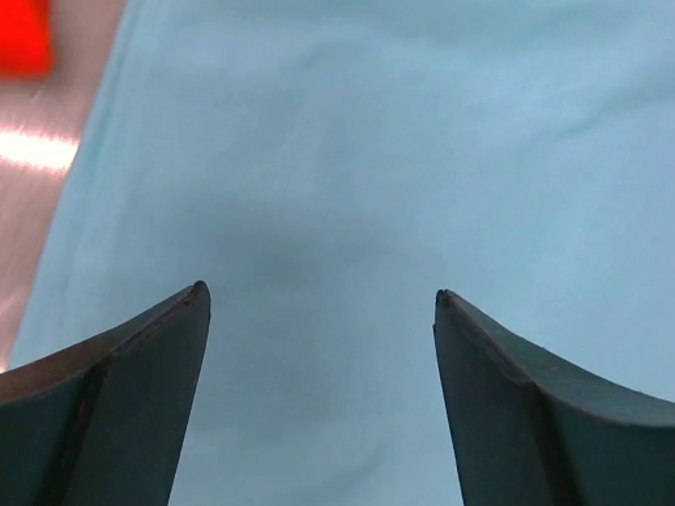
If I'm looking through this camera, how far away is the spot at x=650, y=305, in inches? 14.5 inches.
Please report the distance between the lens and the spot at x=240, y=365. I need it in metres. 0.253 metres, roughly.
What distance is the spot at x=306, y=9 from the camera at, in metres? It's roughly 0.247 metres from the lens.
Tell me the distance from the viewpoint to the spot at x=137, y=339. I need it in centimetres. The spot at x=137, y=339 sits about 10.2 centimetres away.
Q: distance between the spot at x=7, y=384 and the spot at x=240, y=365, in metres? About 0.178 metres, straight-line.
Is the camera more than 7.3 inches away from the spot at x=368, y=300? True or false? true
